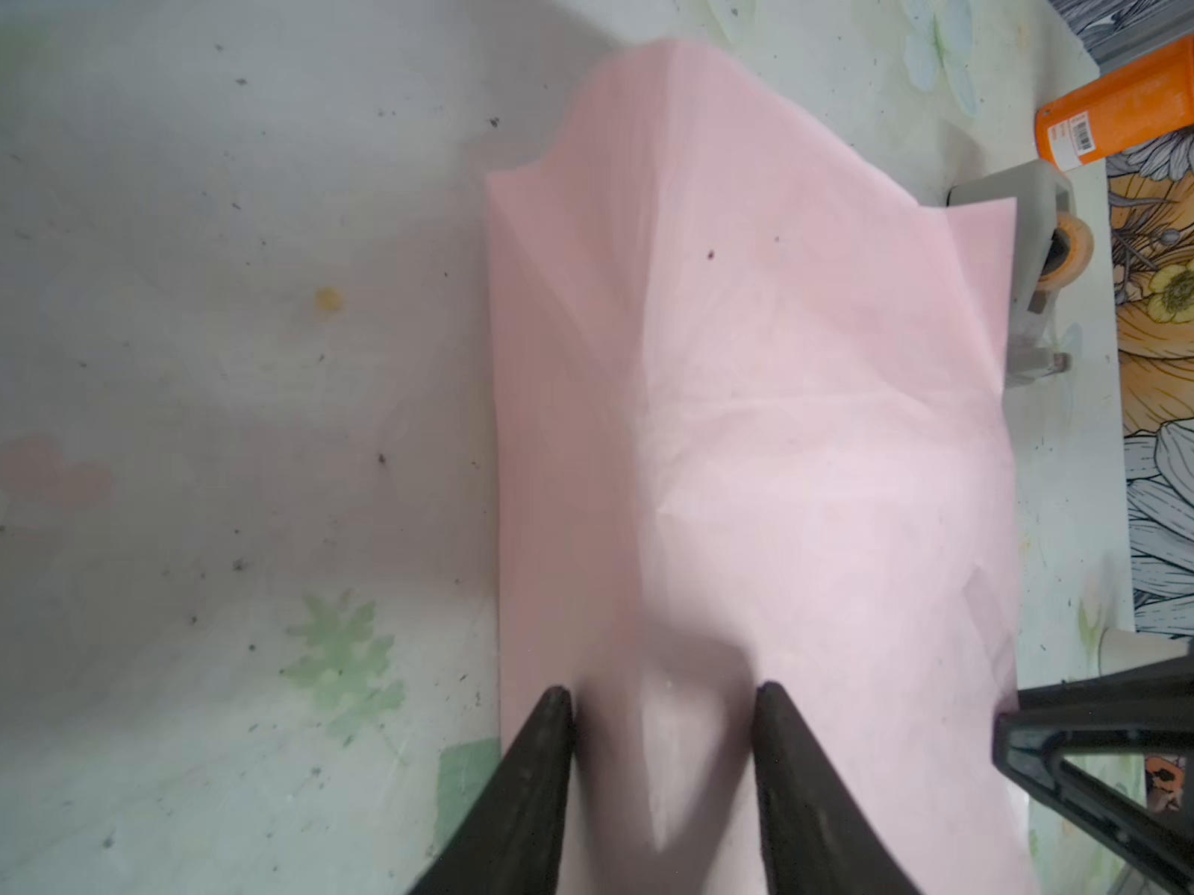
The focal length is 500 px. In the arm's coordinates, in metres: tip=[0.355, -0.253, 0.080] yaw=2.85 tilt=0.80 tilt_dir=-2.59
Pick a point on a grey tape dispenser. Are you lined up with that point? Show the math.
Grey tape dispenser: at (1040, 232)
Spot straight below the gripper: (661, 721)
Gap right in the image ≈ 0.263 m
Gap up in the image ≈ 0.168 m
Image right, in the arm's axes = (cos(yaw), sin(yaw)) = (cos(2.85), sin(2.85)) = (-0.958, 0.287)
Image up, in the arm's axes = (-sin(yaw), cos(yaw)) = (-0.287, -0.958)
Move = gap right * image right + gap up * image up = 0.263 * (-0.958, 0.287) + 0.168 * (-0.287, -0.958) = (-0.300, -0.085) m
Target = tip + move = (0.355, -0.253) + (-0.300, -0.085) = (0.055, -0.338) m
Distance to move = sqrt((-0.300)^2 + (-0.085)^2) = 0.312 m
Lined up (within 0.02 m)? 0.312 >= 0.02, so no
